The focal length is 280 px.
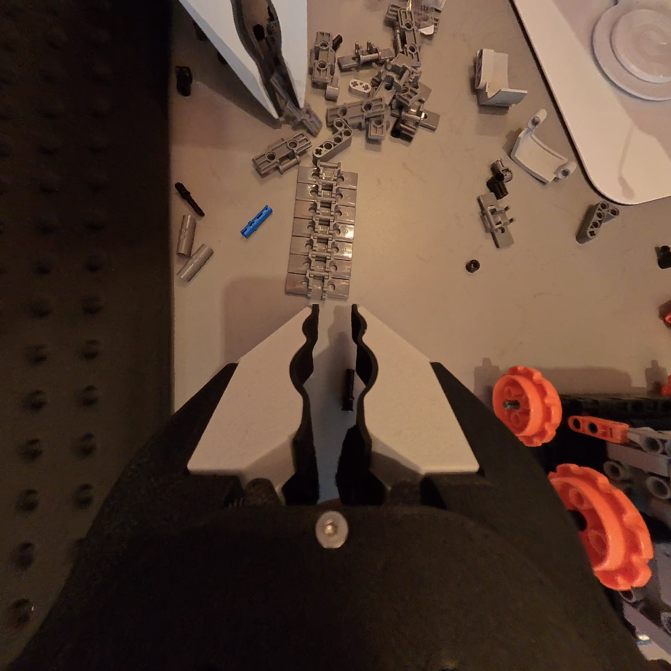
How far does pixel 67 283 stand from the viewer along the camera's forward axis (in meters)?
0.14

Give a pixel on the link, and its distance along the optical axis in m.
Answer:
[307, 121], 0.182 m

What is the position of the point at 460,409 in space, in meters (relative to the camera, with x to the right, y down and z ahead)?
(0.035, 0.020, 0.078)

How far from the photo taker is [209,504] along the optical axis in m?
0.06

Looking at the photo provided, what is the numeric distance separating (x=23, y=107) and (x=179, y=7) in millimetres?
125

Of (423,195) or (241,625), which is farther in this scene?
(423,195)

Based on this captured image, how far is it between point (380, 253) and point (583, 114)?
0.19 metres

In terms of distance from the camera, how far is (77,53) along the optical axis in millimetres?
157

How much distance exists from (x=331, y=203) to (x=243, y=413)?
0.15m

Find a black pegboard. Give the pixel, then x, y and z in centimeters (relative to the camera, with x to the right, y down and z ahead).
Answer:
[72, 254], at (-13.2, -4.1, 14.2)

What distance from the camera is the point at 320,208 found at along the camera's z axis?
0.18 metres

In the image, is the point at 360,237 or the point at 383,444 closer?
the point at 383,444

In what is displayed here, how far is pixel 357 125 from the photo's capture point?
189mm

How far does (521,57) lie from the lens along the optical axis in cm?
21.2

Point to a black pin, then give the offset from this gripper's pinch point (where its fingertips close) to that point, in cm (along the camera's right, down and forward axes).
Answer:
(348, 394), offset (0.7, 4.8, 0.7)

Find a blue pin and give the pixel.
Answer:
(255, 221)

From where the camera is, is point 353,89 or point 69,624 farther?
point 353,89

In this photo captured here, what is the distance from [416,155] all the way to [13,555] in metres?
0.30

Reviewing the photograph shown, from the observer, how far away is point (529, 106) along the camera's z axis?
206 mm

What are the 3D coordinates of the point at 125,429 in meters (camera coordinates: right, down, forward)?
(-0.100, 0.045, 0.133)

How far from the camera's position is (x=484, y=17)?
21.4 cm

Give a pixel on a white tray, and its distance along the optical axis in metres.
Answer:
[581,127], 0.204 metres
